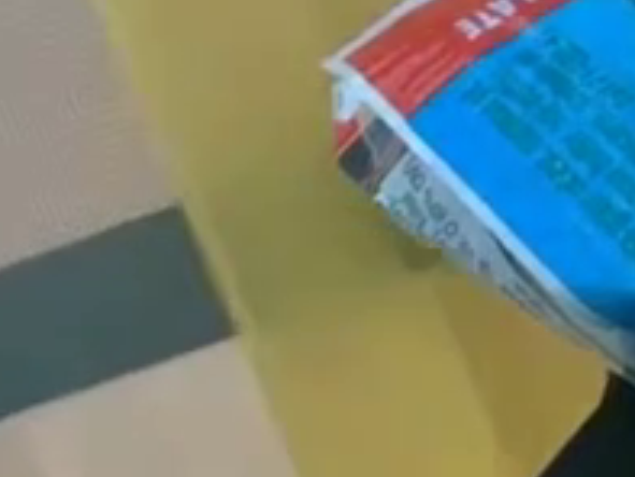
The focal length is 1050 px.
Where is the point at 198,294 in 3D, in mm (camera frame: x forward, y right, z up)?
(199, -20, -10)

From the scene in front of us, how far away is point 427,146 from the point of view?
0.088 m

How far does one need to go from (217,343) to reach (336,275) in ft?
0.082

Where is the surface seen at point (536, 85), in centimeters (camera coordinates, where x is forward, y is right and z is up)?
(8.8, 1.9, 1.3)

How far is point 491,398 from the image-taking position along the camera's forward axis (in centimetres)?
18.4

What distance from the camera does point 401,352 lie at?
18.9cm

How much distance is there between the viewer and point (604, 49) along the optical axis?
0.288 ft

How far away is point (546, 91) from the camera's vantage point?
0.286 feet

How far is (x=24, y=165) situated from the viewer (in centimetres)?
20.8

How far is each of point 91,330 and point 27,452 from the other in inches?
1.01

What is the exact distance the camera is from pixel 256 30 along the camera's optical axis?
0.195 metres

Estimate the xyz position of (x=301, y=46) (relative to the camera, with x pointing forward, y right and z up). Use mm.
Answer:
(193, -2, 34)

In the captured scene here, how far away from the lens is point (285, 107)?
19.4 cm

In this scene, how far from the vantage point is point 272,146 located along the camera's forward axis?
19.5 centimetres
